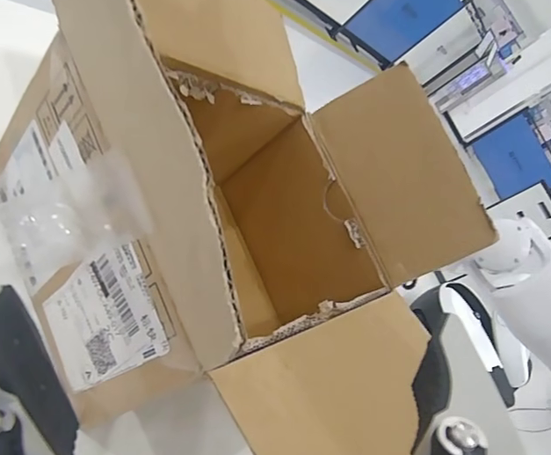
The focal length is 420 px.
[request] So how far away from us is point (453, 58) in this picture? Answer in feet. No need to be exact. Return JSON.
[reply] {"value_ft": 17}
[request] So how far away from us is point (11, 165) in this picture? Answer in feet. No need to be exact. Return JSON.
[reply] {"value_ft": 1}
[request] So how far away from us is point (357, 47) in this picture? Answer in feet. No need to be exact. Return JSON.
[reply] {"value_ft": 14}
